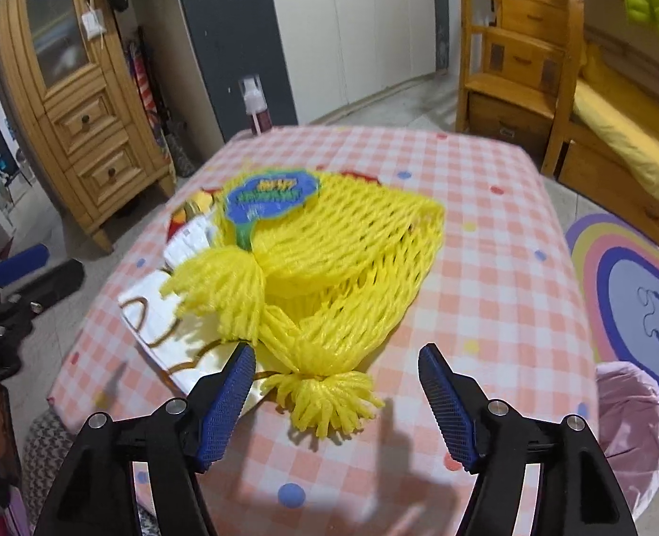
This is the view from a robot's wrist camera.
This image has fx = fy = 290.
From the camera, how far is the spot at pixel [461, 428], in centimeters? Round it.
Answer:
Somewhere near 7cm.
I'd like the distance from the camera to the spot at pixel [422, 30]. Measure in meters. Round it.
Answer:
Its depth is about 1.49m.
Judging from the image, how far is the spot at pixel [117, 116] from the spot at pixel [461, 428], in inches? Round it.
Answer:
approx 48in
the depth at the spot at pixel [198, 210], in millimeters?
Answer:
Roughly 217mm.
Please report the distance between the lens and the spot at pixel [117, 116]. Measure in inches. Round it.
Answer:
Roughly 30in from the viewpoint.
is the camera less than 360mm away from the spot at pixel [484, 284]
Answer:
Yes.
